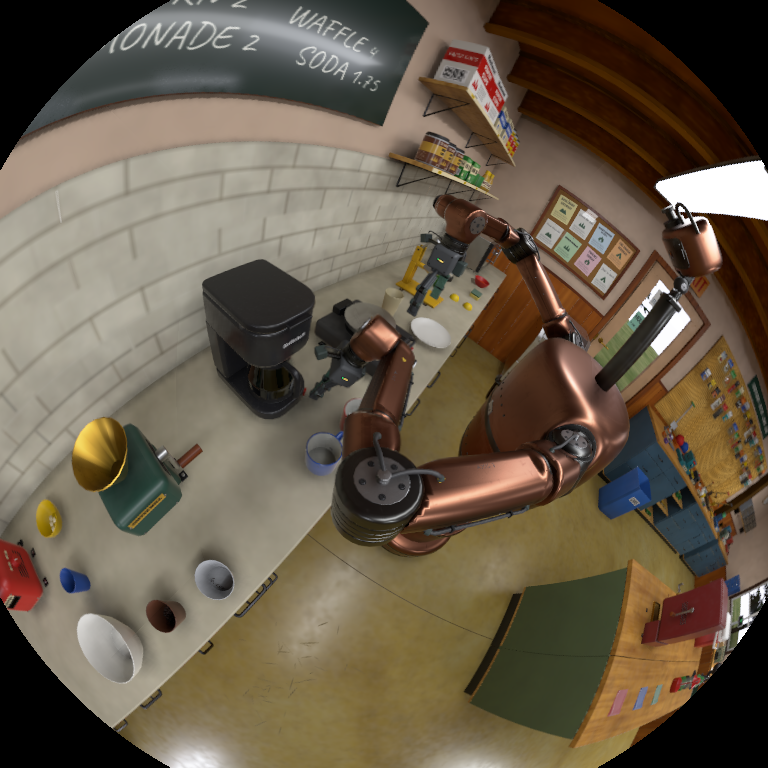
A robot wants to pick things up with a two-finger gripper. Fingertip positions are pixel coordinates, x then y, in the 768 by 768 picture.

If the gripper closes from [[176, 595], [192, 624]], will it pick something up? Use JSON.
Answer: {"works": false, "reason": "slips"}

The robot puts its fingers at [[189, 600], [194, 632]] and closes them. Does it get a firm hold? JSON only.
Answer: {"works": false, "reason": "misses"}

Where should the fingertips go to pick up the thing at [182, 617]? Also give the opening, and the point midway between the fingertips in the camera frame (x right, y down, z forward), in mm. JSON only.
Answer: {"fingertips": [[169, 596], [184, 626]], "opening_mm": 67, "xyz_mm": [-399, 439, 256]}

